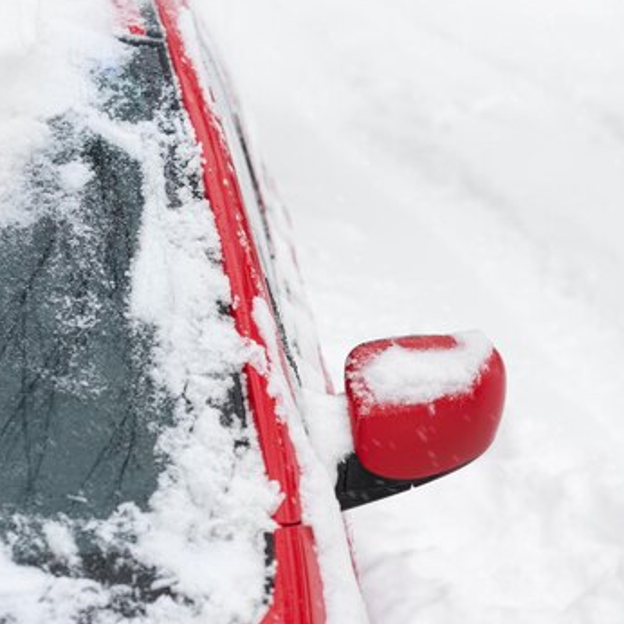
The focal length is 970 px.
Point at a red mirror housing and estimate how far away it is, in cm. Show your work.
Pixel: (424, 403)
Edge pixels: (352, 433), (504, 368)
Apparent span = sqrt((504 - 352)**2 + (433 - 368)**2) = 165 px
Actual span ~ 21.5 cm
Depth = focal length * actual span / apparent span = 970 * 21.5 / 165 = 126.4 cm
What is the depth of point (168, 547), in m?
1.087
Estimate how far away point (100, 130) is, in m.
1.372
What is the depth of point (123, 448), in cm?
113.8
